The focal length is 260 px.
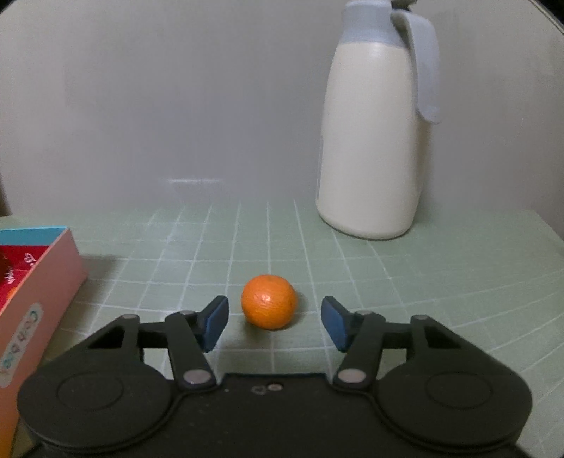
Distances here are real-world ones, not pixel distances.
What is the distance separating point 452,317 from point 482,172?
0.366 meters

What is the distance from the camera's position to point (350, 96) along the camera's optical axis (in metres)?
0.219

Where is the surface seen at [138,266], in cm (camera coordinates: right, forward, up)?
(-13.8, 23.1, -2.7)

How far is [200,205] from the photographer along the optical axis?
369mm

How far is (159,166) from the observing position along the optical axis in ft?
1.181

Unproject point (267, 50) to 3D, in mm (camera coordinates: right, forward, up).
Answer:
(-13, 288, 260)

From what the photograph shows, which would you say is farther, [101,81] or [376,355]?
[101,81]

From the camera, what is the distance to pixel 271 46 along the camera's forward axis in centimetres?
28.5

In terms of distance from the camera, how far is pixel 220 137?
1.135ft

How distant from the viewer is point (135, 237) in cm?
28.2

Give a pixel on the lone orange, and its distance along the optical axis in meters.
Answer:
(269, 307), 0.160 meters

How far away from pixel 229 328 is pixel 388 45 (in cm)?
28.3

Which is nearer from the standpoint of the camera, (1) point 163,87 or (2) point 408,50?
(2) point 408,50

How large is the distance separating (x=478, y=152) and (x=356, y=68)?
12.92 inches

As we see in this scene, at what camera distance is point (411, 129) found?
0.699ft

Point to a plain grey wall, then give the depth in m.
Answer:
[159, 105], 0.315 m

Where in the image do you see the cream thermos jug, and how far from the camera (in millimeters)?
(370, 148), 230 millimeters

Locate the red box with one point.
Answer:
[39, 282]

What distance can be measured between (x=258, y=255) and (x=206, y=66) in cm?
27.3

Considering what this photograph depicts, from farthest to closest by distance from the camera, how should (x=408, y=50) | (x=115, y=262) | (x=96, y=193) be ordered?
(x=96, y=193) > (x=115, y=262) > (x=408, y=50)

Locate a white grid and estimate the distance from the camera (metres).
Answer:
(441,268), 0.231 metres

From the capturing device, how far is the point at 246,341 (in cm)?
16.4
